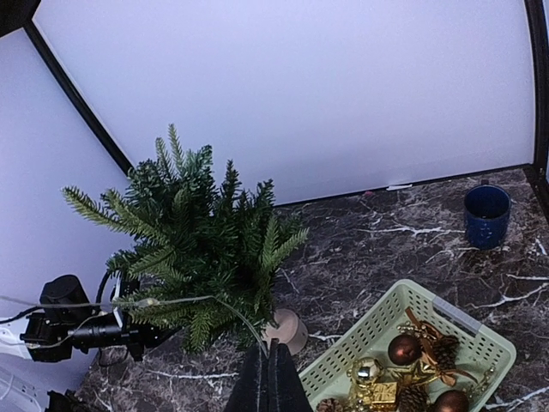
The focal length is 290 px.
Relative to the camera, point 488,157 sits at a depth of 54.2 cm.
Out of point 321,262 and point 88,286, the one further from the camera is point 88,286.
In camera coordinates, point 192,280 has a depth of 32.0 cm.
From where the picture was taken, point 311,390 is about 37.6 cm away.
